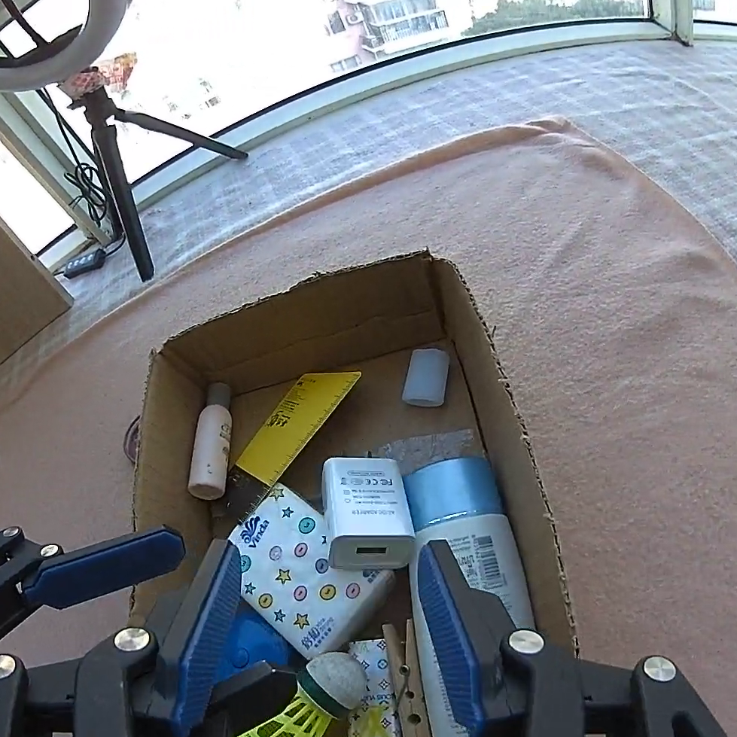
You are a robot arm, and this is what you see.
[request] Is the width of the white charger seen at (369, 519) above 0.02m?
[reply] yes
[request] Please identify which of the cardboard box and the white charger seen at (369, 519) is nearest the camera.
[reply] the white charger
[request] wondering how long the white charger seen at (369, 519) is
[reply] 0.050m
